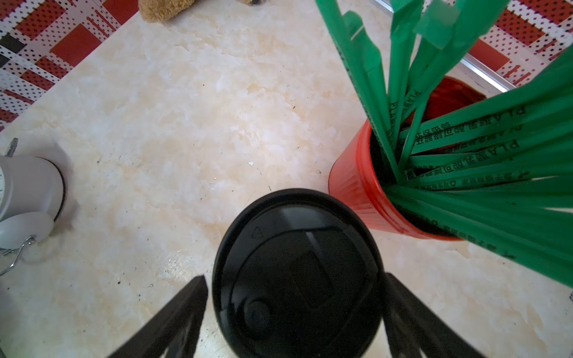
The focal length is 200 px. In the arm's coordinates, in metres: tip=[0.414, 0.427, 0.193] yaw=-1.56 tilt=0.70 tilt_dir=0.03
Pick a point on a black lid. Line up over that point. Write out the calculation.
Black lid: at (297, 266)
Spot straight below the gripper: (289, 290)
Gap right in the image ≈ 0.003 m
Gap up in the image ≈ 0.011 m
Image right, in the arm's axes = (cos(yaw), sin(yaw)) = (cos(-1.56), sin(-1.56)) = (0.011, -1.000)
Image up, in the arm's axes = (-sin(yaw), cos(yaw)) = (1.000, 0.011)
Move = gap right × image right + gap up × image up = 0.003 × (0.011, -1.000) + 0.011 × (1.000, 0.011) = (0.011, -0.003) m
Goal = tip + move = (0.414, 0.427) + (0.011, -0.003) = (0.425, 0.424) m
Length of the move = √(0.011² + (-0.003)²) = 0.011 m
Lined up before moving (within 0.02 m)? 0.011 < 0.02, so yes
